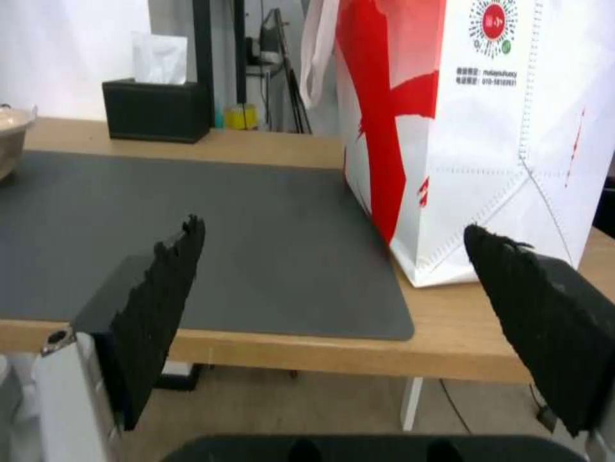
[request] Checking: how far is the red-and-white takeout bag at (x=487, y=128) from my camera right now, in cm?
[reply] ~27.8cm.
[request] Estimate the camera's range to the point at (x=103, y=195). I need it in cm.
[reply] ~47.8cm.
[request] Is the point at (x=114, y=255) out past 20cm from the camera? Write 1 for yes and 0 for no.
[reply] 1
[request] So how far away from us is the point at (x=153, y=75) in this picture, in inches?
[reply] ~28.8in.
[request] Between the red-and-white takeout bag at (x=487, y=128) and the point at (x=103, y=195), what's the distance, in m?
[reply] ~0.526m.
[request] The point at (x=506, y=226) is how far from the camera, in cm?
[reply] ~31.0cm.
